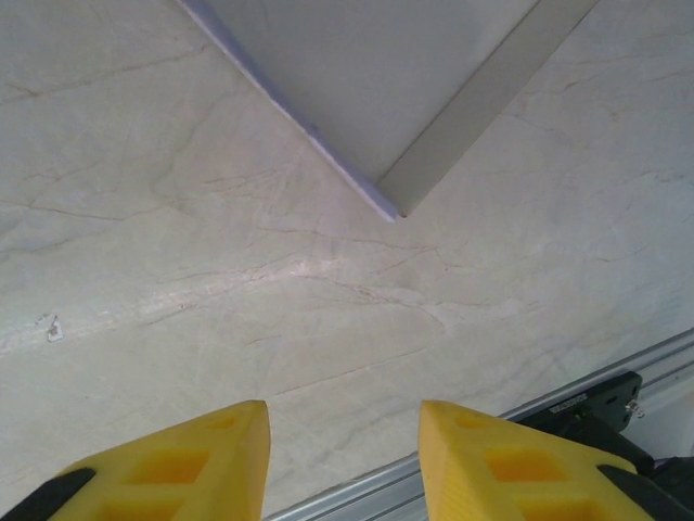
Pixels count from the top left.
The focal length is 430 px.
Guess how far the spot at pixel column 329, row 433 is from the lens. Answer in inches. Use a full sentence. The camera sees the spot at pixel column 329, row 433 at a depth of 10.5 inches.
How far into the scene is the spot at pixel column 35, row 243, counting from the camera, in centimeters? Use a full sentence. The distance from the camera to the spot at pixel column 35, row 243 is 16.1 centimeters.
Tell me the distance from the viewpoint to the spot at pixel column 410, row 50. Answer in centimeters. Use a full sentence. In camera coordinates, the spot at pixel column 410, row 50 has a depth of 19.7 centimeters.
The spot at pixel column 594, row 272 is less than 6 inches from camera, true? No.
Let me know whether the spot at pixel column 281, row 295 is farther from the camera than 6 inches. Yes.
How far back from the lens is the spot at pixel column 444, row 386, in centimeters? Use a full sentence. The spot at pixel column 444, row 386 appears at a camera distance of 29.9 centimeters.
